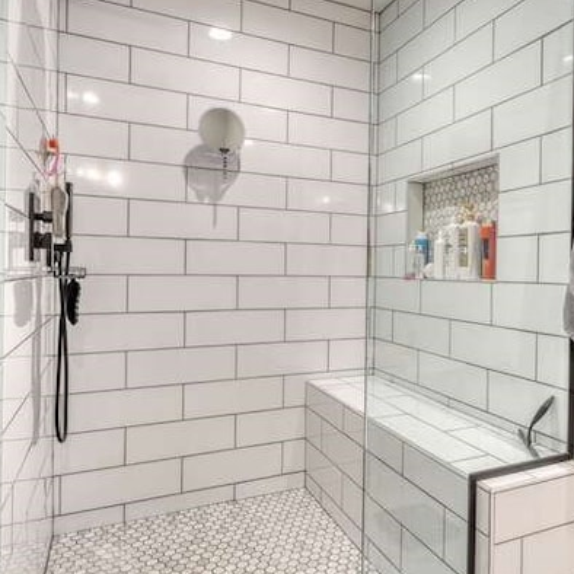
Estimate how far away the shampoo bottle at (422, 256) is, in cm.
178.1
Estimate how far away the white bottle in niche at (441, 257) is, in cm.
172.9
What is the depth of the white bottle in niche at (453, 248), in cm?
168.7
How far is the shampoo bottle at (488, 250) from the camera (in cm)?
156.4
